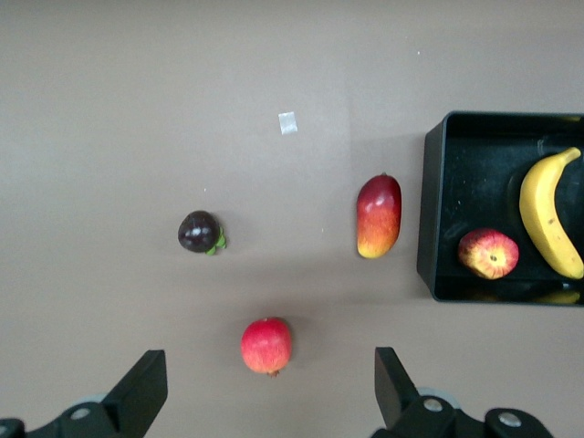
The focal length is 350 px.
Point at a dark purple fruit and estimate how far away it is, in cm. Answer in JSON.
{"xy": [199, 230], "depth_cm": 49.9}
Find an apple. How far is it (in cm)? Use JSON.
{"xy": [489, 253], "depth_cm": 46.9}
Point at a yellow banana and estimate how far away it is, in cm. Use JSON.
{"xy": [552, 242], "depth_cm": 49.7}
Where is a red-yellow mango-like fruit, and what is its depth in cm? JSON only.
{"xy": [380, 195], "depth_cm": 48.4}
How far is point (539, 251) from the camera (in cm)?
54.0
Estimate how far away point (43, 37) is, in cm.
52.9
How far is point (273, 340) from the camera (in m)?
0.505
